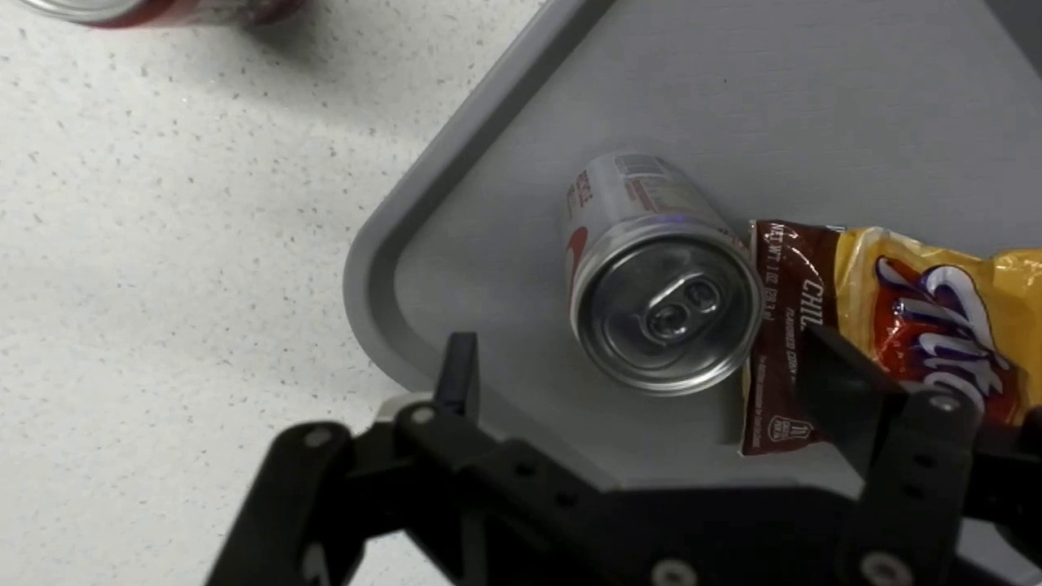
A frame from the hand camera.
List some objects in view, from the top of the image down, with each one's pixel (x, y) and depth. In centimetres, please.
- gray plastic tray: [920, 118]; 25.1 cm
- silver soda can: [663, 298]; 16.9 cm
- Fritos chip bag: [969, 325]; 22.7 cm

